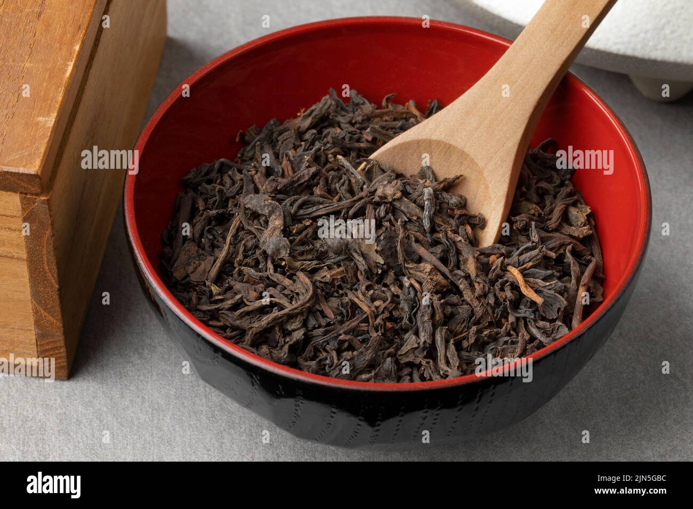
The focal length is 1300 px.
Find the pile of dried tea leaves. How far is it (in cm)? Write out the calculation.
Location: (383, 278)
Endpoints: (168, 229), (601, 278)
Size in pixels = √((601 − 168)² + (278 − 229)²) = 436 px
Actual size ≈ 9.7 cm
Distance = focal length × actual size ÷ size in pixels = 1300 × 9.7 ÷ 436 = 28.9 cm
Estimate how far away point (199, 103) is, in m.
0.311
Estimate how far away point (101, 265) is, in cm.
33.8
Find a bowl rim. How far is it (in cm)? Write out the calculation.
Location: (339, 382)
Endpoints: (123, 207), (647, 228)
Size in pixels = √((647 − 123)² + (228 − 207)²) = 524 px
Actual size ≈ 11.1 cm
Distance = focal length × actual size ÷ size in pixels = 1300 × 11.1 ÷ 524 = 27.5 cm
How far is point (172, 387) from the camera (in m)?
0.315
